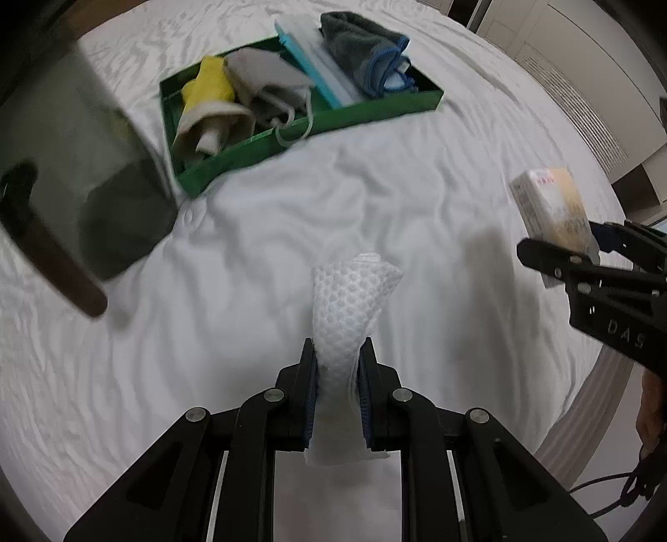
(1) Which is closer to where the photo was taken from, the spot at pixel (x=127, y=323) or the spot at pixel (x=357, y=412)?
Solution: the spot at pixel (x=357, y=412)
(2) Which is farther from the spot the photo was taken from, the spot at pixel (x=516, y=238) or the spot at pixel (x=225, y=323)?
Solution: the spot at pixel (x=516, y=238)
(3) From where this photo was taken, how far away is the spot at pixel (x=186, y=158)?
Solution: approximately 7.1 inches
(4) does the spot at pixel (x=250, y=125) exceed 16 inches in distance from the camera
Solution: no
